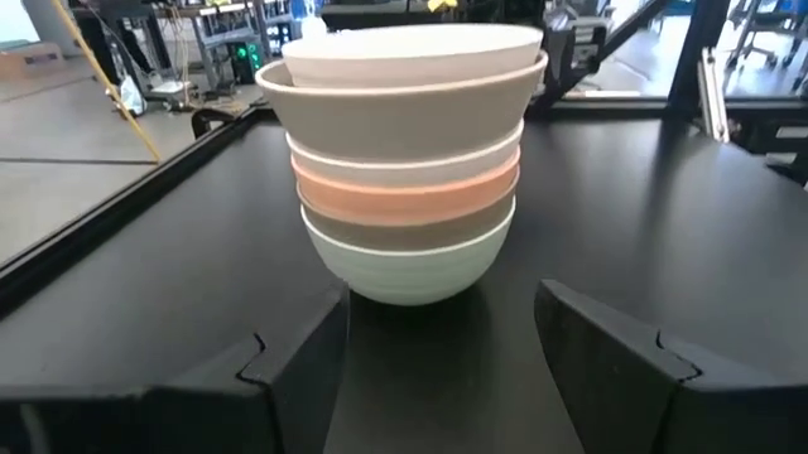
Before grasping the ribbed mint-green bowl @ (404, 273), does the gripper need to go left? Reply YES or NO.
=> YES.
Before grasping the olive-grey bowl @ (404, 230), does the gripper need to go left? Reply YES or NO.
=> YES.
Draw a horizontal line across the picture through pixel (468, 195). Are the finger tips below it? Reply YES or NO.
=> YES.
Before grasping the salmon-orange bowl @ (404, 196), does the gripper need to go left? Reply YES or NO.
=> YES.
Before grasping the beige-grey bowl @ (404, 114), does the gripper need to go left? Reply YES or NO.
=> YES.
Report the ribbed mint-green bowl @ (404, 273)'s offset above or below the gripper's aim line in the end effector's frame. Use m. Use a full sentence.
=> In the gripper frame, the vertical correction needed to align with the ribbed mint-green bowl @ (404, 273) is 0.050 m down.
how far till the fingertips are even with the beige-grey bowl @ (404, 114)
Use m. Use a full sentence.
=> Looking down the gripper's axis, the fingertips are behind the beige-grey bowl @ (404, 114) by 0.098 m.
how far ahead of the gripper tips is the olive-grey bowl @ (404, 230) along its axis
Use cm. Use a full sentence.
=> Looking down the gripper's axis, the fingertips are behind the olive-grey bowl @ (404, 230) by 11.6 cm.
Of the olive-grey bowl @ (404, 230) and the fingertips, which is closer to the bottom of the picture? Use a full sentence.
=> The fingertips are nearer the bottom of the picture than the olive-grey bowl @ (404, 230).
